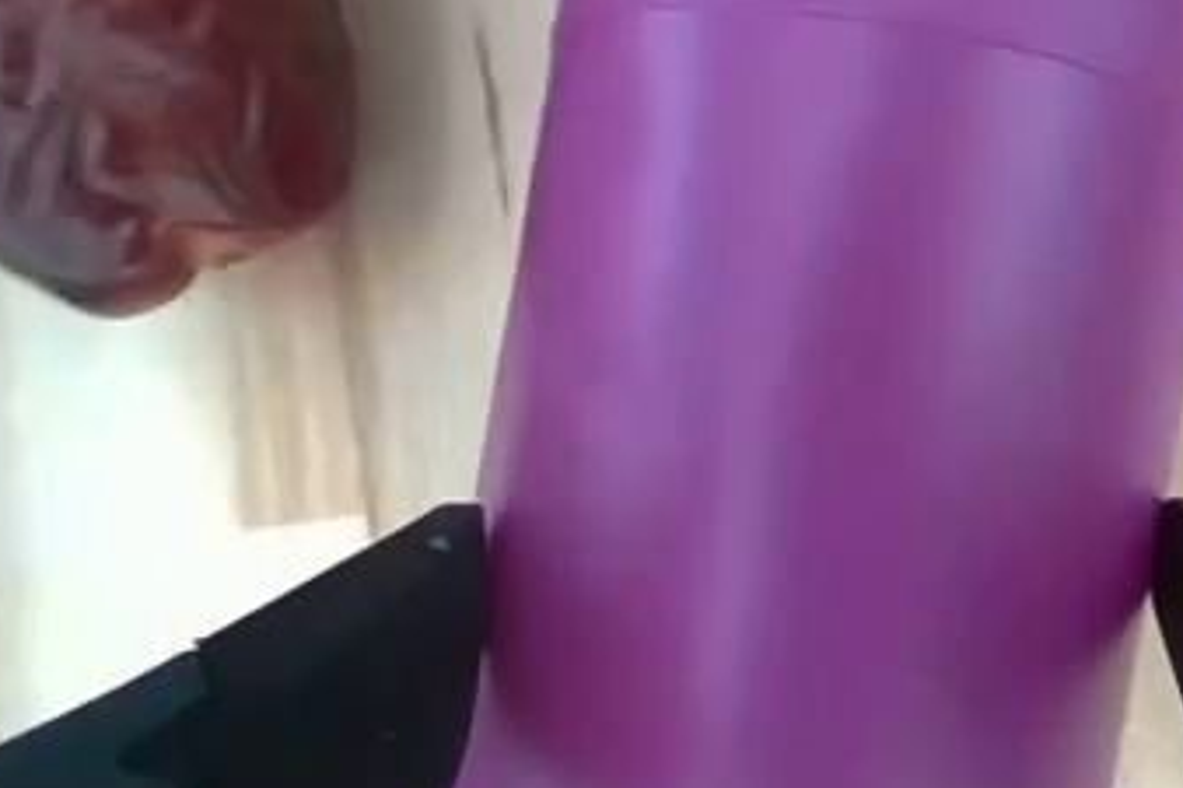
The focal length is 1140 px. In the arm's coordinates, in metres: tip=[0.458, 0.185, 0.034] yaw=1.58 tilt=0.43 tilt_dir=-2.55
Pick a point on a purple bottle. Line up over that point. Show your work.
Purple bottle: pixel (838, 344)
Going straight down, the gripper lands at: (843, 552)
Error right in the picture ≈ 0.003 m
Error up in the picture ≈ 0.020 m
Picture right, in the arm's axes = (cos(yaw), sin(yaw)) = (cos(1.58), sin(1.58)) = (-0.009, 1.000)
Picture up, in the arm's axes = (-sin(yaw), cos(yaw)) = (-1.000, -0.009)
Move = error right * picture right + error up * picture up = 0.003 * (-0.009, 1.000) + 0.020 * (-1.000, -0.009) = (-0.020, 0.003) m
New position = tip + move = (0.458, 0.185) + (-0.020, 0.003) = (0.438, 0.188) m
Distance to move = sqrt((-0.020)^2 + 0.003^2) = 0.02022 m
Lined up before the move (within 0.02 m)? 0.02022 >= 0.02, so no
